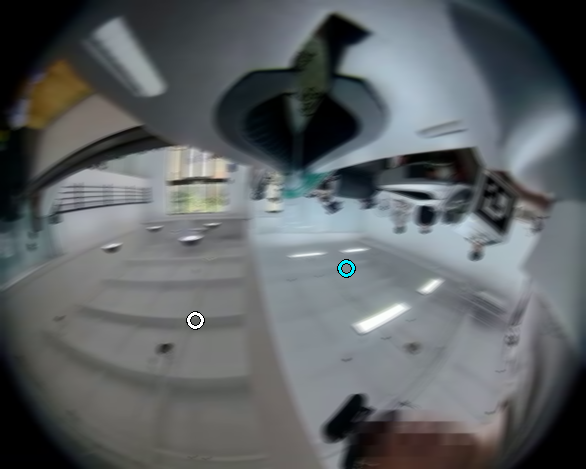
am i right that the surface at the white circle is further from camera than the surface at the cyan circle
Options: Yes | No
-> No
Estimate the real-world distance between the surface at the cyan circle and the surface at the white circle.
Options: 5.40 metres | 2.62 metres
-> 5.40 metres
